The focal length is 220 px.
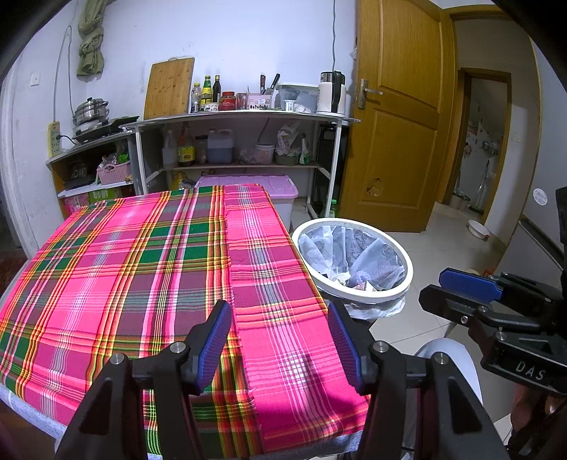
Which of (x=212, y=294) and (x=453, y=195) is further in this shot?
(x=453, y=195)

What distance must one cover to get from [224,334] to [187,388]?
42 millimetres

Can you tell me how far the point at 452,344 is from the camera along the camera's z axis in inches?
9.92

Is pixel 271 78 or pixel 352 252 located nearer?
pixel 352 252

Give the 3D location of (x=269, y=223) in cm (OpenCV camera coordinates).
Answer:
(-2.2, -4.5, 39.8)

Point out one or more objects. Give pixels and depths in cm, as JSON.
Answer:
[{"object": "bare pink plaid tablecloth", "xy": [142, 269], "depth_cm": 27.1}, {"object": "door", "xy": [397, 117], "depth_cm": 99.0}]

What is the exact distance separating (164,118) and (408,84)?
1.355 m

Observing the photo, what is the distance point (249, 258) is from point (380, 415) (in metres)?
0.279

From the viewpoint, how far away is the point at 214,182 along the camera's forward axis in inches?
45.10

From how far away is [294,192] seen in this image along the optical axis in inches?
41.51

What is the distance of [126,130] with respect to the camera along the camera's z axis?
2.462ft

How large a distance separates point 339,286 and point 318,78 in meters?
1.439

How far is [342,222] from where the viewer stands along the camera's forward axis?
1.600 ft

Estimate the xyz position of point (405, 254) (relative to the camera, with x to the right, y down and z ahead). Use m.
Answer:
(0.255, 0.014, 0.396)

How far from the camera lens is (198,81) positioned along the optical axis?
1011 mm

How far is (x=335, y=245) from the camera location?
0.508 m

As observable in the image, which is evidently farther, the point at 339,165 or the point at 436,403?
the point at 339,165

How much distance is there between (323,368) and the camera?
0.178 m
